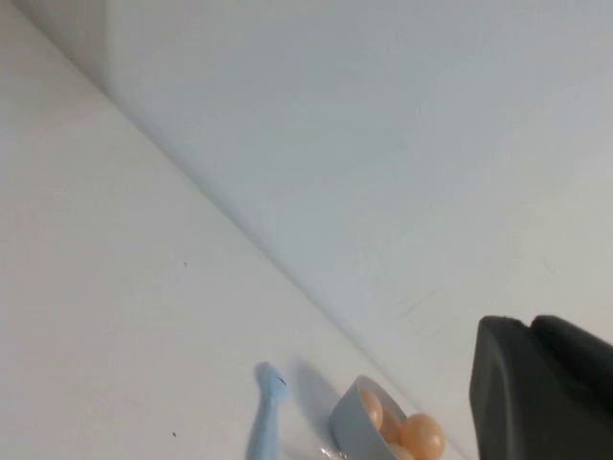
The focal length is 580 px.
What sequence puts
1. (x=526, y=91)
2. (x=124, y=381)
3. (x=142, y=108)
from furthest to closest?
(x=142, y=108) > (x=526, y=91) > (x=124, y=381)

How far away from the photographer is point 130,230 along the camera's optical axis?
1.767ft

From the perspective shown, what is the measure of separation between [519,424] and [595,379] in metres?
0.021

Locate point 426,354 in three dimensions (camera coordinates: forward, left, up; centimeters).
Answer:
(86.6, -17.5, -17.6)

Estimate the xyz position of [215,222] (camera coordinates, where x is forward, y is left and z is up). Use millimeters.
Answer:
(755, 120, 17)

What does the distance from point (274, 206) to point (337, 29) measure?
9.68 inches

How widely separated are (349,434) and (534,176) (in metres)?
0.391

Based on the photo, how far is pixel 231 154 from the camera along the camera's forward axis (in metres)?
0.778

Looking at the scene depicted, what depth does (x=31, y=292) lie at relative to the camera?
1.199ft

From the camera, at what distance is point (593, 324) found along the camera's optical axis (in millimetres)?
792

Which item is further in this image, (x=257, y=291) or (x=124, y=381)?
(x=257, y=291)

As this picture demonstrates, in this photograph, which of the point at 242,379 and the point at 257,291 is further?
the point at 257,291

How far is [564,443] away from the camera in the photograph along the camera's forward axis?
0.068 m

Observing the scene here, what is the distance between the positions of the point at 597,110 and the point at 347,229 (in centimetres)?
33.4

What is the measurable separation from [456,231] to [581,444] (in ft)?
2.371

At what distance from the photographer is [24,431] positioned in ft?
0.937

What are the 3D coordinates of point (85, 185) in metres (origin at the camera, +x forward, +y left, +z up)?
(0.533, 0.203, 0.046)

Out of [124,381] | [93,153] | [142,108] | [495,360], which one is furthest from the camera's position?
[142,108]

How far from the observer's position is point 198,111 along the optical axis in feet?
2.495

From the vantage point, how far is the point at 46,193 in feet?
1.533

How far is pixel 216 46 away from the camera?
723 mm

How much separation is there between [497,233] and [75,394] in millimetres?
578

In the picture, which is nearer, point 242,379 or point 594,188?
point 242,379
